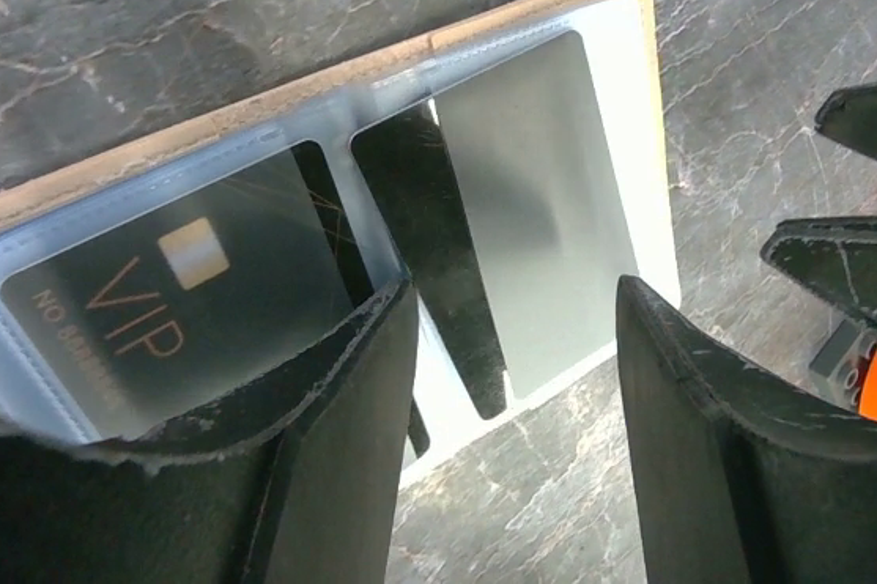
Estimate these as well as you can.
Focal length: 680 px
(1) The gripper tips — how far from the black VIP card @ (166,309)?
Solution: Roughly 6.8 cm.
